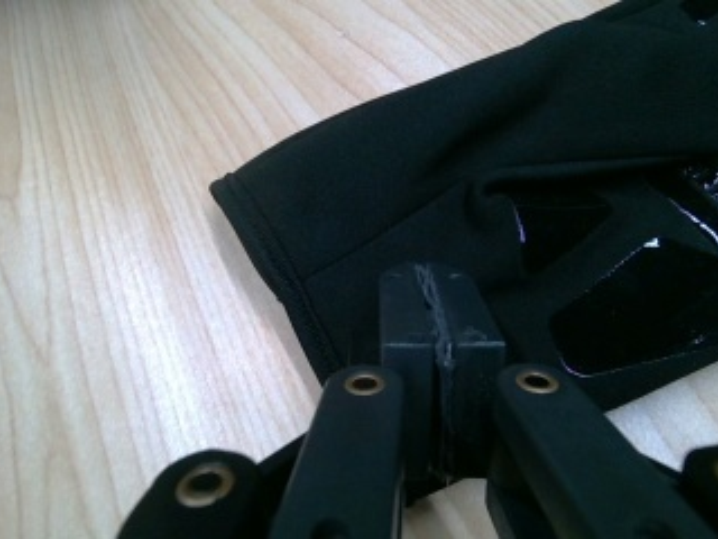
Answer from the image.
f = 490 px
How far away from the viewer does the spot at x=355, y=99 sit? Give it in cm. Digits only. -> 15.1
Find which of the spot at x=571, y=403 and the spot at x=59, y=472 lies farther from the camera. -> spot at x=59, y=472
Estimate depth: the spot at x=416, y=135. Give it in cm. Digits only. -> 11.0
